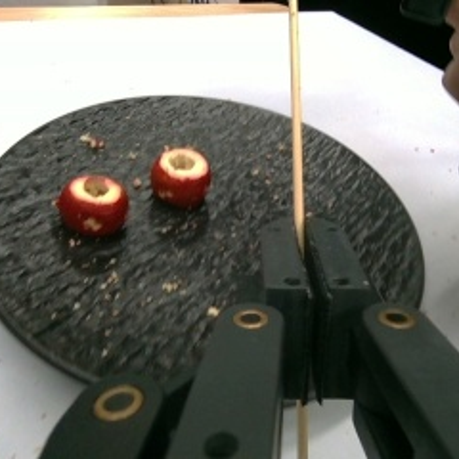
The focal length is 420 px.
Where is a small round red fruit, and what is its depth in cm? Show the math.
Position in the image: (94, 199)
Opposite edges: (58, 206), (127, 206)
Size in pixels = 127 − 58 = 69 px
Physical size ≈ 2.9 cm
Distance = focal length × physical size ÷ size in pixels = 420 × 2.9 ÷ 69 = 17.7 cm
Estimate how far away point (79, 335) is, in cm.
14.3
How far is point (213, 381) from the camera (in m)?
0.057
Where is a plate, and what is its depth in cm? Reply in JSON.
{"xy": [106, 301], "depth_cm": 16.1}
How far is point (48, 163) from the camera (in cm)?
20.7
